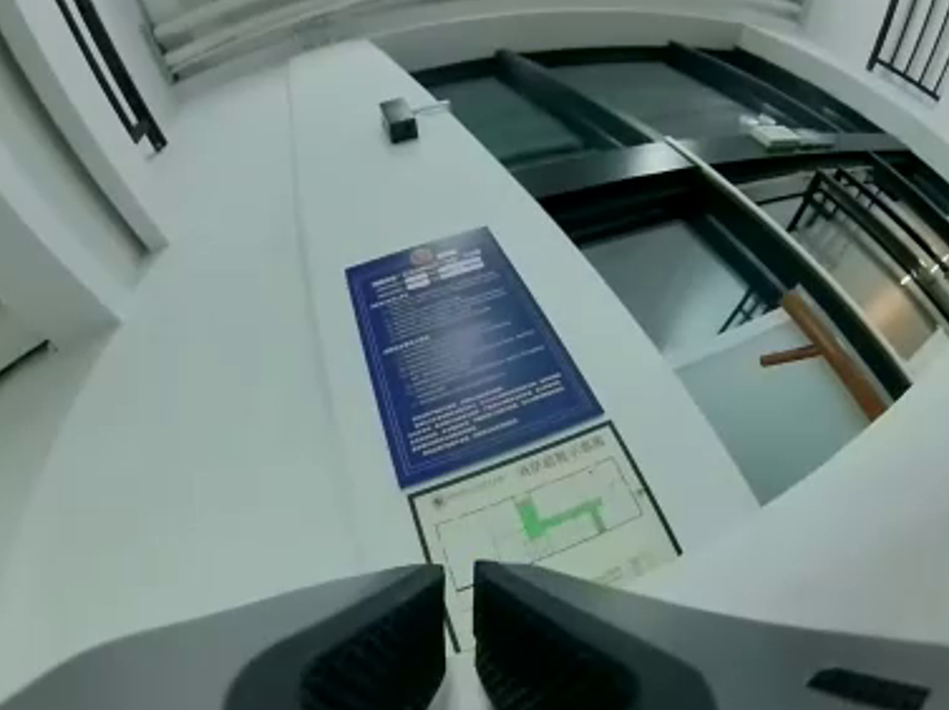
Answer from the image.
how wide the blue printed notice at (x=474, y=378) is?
About 291 millimeters
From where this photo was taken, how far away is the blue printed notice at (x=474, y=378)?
About 569 millimeters
